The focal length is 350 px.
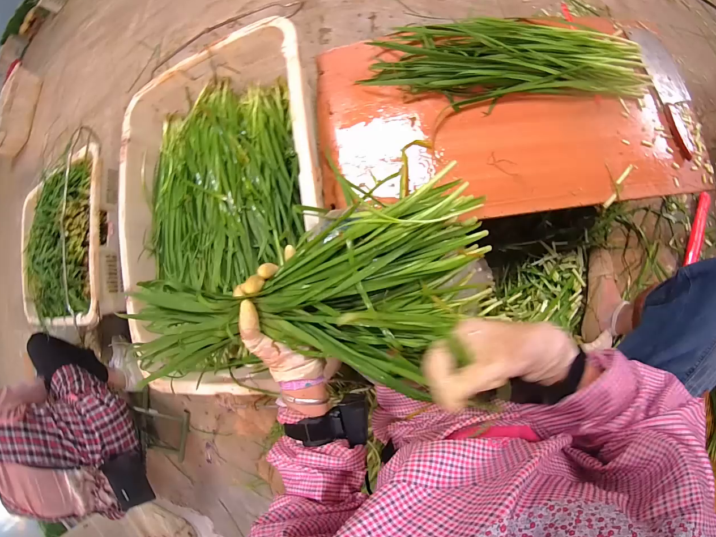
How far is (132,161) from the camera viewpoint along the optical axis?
65.0cm

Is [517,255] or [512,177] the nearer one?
[512,177]

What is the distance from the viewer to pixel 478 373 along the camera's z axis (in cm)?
26.5

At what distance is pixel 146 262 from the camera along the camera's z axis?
2.209 feet

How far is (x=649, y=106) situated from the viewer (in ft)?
1.40

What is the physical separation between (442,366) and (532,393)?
5.36 inches

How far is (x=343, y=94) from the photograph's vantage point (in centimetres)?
59.0

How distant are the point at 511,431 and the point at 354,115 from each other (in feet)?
1.82

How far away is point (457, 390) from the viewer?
26.5cm

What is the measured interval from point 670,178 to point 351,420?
65.7 centimetres

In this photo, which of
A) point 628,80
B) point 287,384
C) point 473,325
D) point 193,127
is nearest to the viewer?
point 473,325

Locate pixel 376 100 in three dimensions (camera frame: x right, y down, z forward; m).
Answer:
(0.029, -0.298, 0.575)

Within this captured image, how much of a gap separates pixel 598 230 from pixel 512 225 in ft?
0.77

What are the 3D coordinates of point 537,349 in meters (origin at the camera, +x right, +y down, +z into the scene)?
(0.158, 0.074, 0.279)

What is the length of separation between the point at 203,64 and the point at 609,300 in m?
1.03

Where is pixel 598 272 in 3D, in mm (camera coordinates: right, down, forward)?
(535, 16, 651)

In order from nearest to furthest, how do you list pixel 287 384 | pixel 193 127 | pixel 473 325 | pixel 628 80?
pixel 473 325
pixel 287 384
pixel 628 80
pixel 193 127

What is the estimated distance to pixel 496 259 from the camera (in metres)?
0.75

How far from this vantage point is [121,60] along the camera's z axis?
1.17m

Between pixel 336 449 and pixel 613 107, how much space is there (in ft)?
2.25

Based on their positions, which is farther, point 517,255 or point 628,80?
point 517,255

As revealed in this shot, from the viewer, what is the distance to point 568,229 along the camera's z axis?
0.70 m

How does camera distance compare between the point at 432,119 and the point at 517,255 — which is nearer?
the point at 432,119
